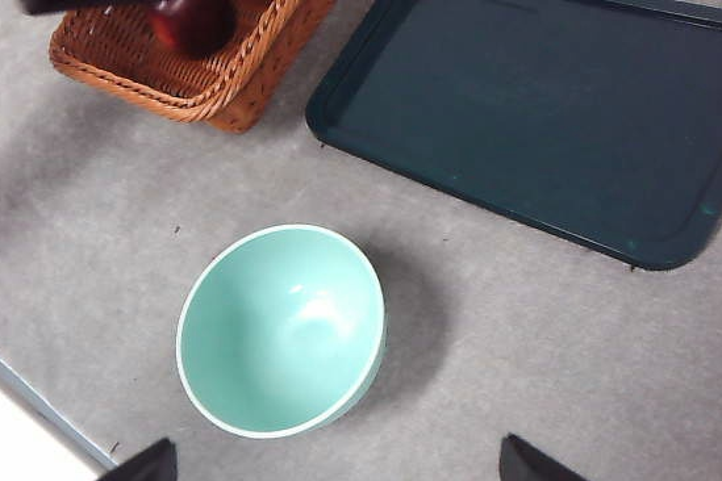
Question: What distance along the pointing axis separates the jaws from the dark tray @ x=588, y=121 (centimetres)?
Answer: 26.4

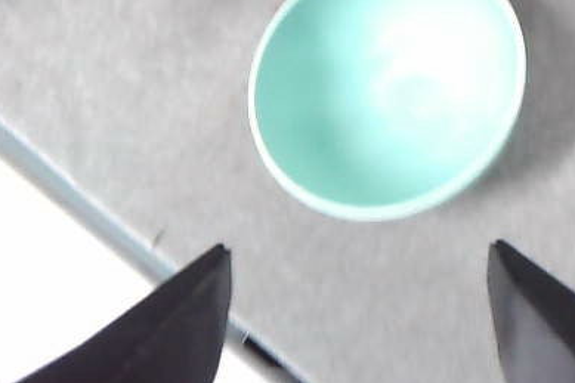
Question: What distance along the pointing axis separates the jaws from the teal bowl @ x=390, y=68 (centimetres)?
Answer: 21.3

